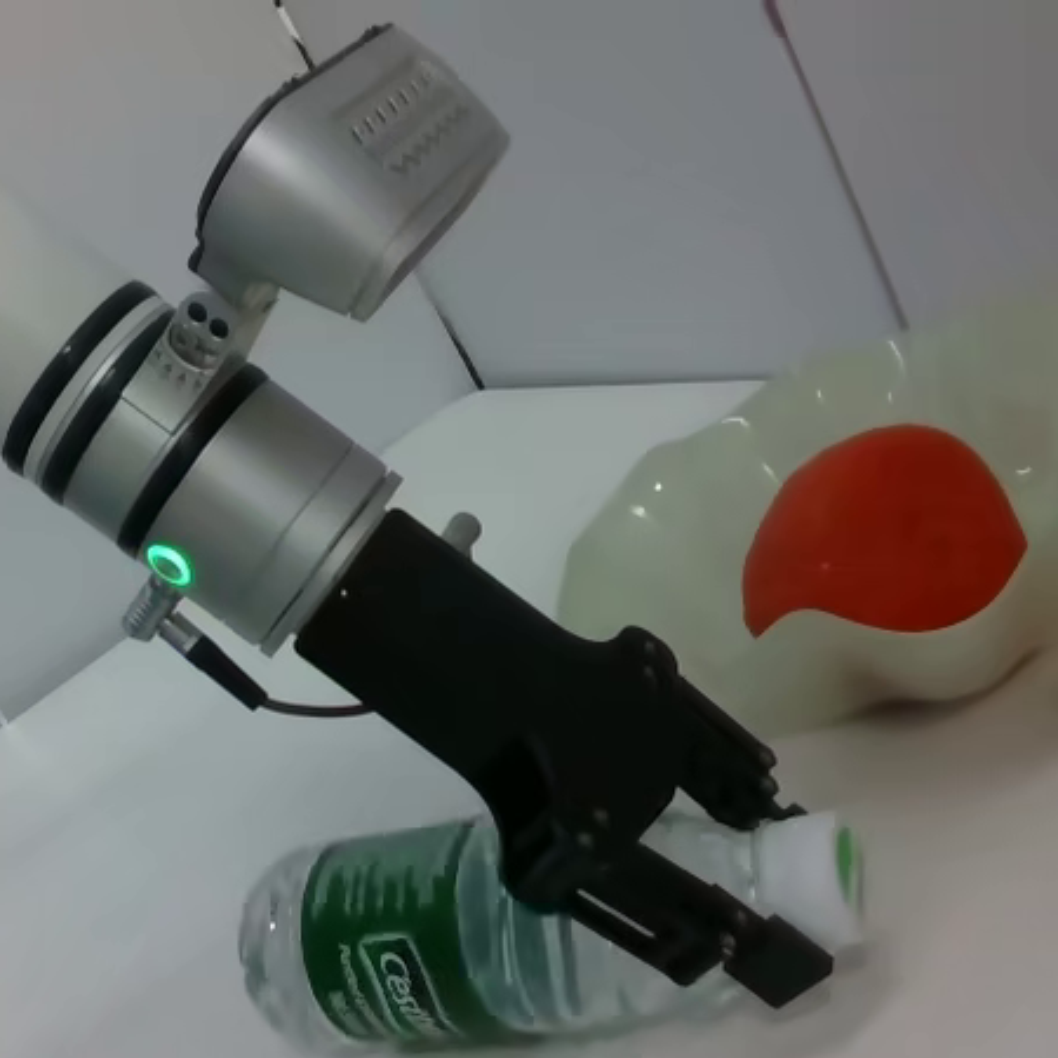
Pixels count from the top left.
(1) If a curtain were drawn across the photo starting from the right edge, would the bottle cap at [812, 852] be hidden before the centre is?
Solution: yes
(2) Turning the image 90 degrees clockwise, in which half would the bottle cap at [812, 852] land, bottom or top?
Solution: bottom
